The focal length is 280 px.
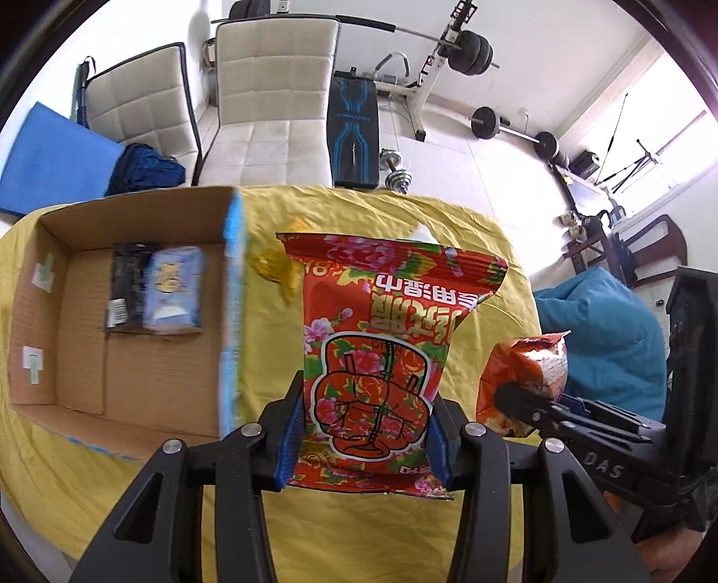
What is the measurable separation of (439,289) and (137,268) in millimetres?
331

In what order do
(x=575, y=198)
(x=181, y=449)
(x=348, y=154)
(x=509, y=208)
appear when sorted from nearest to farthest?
(x=181, y=449) → (x=348, y=154) → (x=509, y=208) → (x=575, y=198)

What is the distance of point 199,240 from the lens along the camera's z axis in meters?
0.281

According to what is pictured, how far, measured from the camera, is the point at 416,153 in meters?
1.416

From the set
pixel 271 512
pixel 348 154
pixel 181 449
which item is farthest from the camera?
pixel 348 154

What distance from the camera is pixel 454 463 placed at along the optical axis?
66 mm

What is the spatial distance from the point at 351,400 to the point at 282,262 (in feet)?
0.812

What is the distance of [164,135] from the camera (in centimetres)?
56.0

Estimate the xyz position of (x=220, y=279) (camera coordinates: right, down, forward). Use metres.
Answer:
(-0.160, -0.028, 0.287)

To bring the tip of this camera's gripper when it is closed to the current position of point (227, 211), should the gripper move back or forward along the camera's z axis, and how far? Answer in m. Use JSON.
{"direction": "forward", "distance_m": 0.110}

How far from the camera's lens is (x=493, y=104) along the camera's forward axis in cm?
157.7

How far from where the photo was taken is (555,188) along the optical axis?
5.709 feet

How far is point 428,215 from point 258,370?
31.8 cm

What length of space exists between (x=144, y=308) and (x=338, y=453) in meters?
0.272

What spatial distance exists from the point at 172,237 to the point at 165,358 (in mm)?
140

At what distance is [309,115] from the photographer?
2.528ft

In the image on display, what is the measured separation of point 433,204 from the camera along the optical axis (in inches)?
15.94

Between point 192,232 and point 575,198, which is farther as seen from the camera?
point 575,198

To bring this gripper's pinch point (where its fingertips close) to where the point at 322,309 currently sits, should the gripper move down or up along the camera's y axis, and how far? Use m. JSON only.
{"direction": "up", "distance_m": 0.033}

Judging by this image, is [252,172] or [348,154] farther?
[348,154]

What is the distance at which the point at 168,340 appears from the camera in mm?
257

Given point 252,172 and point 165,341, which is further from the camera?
point 252,172

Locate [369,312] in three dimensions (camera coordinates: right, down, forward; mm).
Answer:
(3, 3, 86)

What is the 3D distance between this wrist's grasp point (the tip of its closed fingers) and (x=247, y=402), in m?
0.200

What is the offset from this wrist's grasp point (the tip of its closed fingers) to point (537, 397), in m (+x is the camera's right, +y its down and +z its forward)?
(0.113, 0.025, 0.010)

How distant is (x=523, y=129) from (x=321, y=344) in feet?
8.931

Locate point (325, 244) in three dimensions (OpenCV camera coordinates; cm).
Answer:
(-1.2, -2.0, 9.1)
